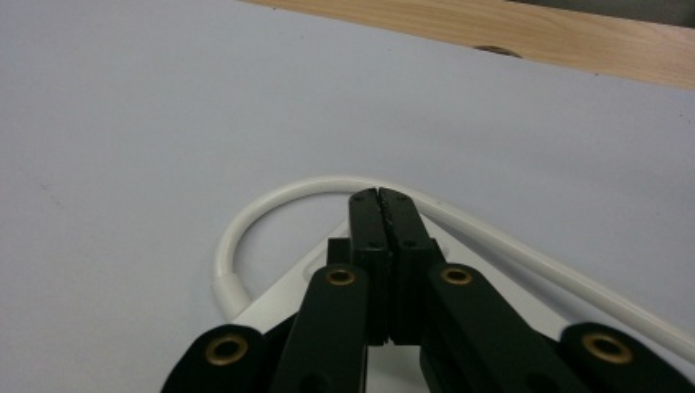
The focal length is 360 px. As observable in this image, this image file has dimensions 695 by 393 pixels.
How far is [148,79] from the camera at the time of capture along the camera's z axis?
0.213 metres

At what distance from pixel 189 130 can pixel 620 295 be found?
0.649 feet

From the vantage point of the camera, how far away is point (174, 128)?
188mm

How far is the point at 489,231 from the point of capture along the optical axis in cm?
13.2

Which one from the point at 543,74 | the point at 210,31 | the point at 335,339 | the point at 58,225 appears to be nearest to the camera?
the point at 335,339

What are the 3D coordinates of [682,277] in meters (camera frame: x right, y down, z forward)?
(0.120, 0.029, 0.127)

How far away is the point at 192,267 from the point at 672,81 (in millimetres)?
281

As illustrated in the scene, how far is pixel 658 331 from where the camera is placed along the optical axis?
0.110 meters

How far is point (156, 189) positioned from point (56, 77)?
129 millimetres

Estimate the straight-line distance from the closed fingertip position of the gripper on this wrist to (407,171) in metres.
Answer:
0.056

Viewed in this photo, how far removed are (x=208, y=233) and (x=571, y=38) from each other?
26.1 cm

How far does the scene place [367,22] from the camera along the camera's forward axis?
26.9 centimetres

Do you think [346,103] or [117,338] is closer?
[117,338]

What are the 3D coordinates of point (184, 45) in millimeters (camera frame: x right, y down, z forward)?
(-106, -99, 232)

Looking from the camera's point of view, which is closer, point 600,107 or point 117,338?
point 117,338

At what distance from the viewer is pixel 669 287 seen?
0.125 m

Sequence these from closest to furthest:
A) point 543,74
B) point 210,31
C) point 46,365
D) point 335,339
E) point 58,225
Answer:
point 335,339 → point 46,365 → point 58,225 → point 543,74 → point 210,31

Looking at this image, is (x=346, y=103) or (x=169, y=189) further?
(x=346, y=103)

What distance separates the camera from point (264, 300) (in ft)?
0.294

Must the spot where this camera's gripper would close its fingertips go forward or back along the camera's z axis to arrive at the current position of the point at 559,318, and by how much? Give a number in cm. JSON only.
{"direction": "back", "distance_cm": 3.1}

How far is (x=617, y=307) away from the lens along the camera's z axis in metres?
0.113

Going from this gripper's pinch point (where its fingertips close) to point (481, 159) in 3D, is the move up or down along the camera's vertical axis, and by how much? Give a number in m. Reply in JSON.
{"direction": "up", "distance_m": 0.023}

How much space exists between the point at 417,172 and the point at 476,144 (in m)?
0.033

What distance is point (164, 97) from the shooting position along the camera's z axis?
0.665ft

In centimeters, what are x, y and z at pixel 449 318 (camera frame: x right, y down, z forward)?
(1.7, 2.0, 5.9)

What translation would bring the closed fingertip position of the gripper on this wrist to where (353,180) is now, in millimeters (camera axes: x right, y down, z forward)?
(-6, -13, 44)
